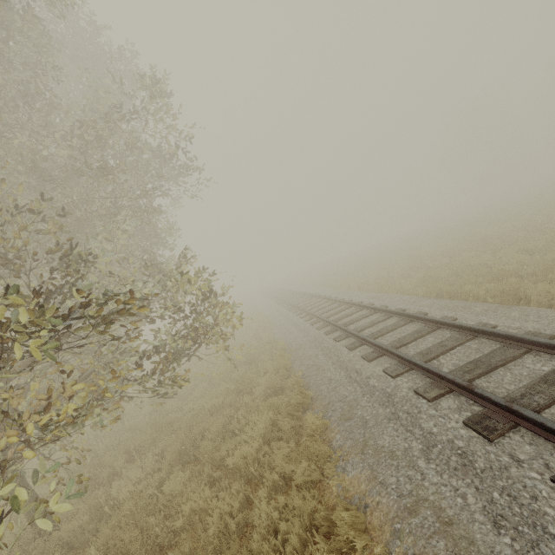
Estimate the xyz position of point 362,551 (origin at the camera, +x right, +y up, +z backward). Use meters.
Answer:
(0.99, -3.17, -3.22)

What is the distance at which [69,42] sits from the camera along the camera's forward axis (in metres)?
12.0

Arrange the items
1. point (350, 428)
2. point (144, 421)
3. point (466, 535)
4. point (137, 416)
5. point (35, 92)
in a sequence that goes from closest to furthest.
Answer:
point (466, 535), point (350, 428), point (35, 92), point (144, 421), point (137, 416)

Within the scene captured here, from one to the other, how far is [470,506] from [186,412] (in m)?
8.73

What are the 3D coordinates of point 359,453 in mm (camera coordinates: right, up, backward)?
(1248, -2688, -4227)

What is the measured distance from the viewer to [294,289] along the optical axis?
2927cm

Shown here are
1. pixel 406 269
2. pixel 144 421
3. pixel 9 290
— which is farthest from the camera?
pixel 406 269

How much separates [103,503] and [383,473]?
5.99 meters

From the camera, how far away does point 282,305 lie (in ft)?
67.8

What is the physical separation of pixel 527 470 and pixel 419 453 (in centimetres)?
119

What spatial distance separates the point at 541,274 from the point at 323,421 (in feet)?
26.7

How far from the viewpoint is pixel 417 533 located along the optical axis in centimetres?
287

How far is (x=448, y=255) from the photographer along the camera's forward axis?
15.2m

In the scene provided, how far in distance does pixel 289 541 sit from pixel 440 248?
742 inches

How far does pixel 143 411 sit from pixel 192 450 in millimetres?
4846

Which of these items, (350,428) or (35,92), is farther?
(35,92)

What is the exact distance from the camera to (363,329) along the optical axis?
8789 millimetres

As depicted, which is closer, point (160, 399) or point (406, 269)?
point (160, 399)

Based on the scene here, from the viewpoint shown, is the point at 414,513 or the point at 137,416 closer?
the point at 414,513

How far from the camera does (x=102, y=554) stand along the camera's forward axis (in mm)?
4633

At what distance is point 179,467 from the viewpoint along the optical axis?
6.36 m

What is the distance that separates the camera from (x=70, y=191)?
8758mm

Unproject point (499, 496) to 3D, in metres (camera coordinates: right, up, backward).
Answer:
(2.25, -2.23, -2.82)
